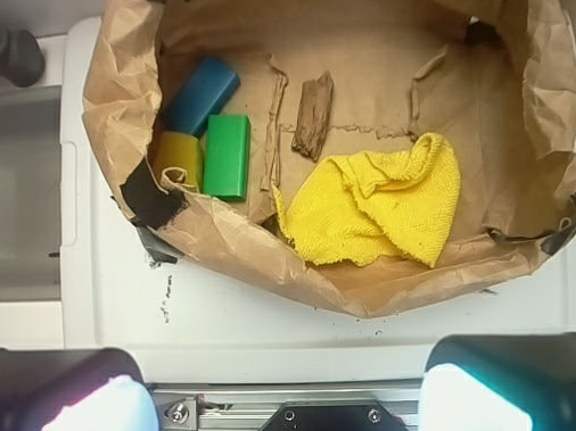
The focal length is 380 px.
> Planning a pinch grasp on the yellow cloth near [373, 210]: how wide is it?
1: 7.6 cm
2: 12.6 cm
1
> Please compute the straight-line distance between the paper bag near [269, 260] and the yellow cloth near [373, 210].
1: 42.8 cm
2: 12.6 cm
3: 18.9 cm
4: 28.5 cm
2
> Determine the length of the yellow cloth near [373, 210].
1: 11.9 cm
2: 7.0 cm
1
> what depth is the paper bag near [269, 260] at
1: 59.6 cm
2: 15.3 cm
3: 117.5 cm
4: 30.2 cm
2
